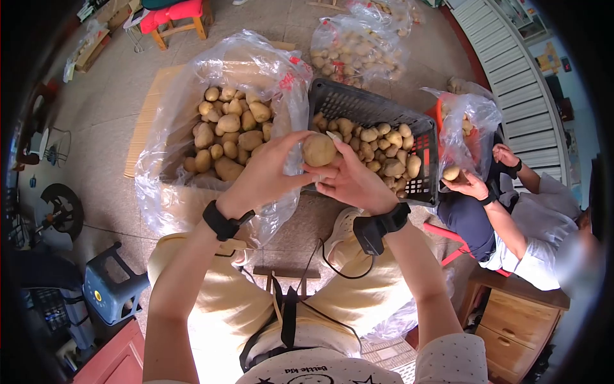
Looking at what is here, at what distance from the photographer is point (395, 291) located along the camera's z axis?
34.8 centimetres

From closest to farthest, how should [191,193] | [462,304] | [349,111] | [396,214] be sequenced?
[396,214]
[191,193]
[349,111]
[462,304]

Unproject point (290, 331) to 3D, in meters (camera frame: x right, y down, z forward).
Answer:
(-0.034, 0.280, 0.362)

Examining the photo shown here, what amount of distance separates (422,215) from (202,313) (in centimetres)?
100.4

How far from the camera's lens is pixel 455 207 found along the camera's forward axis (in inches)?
20.11

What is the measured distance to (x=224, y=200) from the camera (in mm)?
235

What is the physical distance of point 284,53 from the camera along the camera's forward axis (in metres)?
0.435

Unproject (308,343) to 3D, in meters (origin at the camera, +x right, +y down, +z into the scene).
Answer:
(0.006, 0.310, 0.355)

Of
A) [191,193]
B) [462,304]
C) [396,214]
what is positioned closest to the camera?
[396,214]

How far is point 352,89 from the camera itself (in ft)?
1.720

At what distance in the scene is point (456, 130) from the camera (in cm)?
53.1

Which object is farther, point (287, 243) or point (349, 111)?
point (287, 243)

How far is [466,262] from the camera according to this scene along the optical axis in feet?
3.282

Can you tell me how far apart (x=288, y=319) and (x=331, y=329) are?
0.349 feet

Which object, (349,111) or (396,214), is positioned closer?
(396,214)

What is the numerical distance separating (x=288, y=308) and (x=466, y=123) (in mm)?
1072

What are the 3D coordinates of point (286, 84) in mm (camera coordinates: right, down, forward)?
(-49, -301, 438)

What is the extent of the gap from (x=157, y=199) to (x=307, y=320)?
1.672 feet

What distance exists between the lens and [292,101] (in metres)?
0.449

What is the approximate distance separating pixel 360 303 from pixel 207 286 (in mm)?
323

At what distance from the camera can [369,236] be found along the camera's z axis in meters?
0.279

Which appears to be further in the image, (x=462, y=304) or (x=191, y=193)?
(x=462, y=304)

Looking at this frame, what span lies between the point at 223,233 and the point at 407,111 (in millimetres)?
682
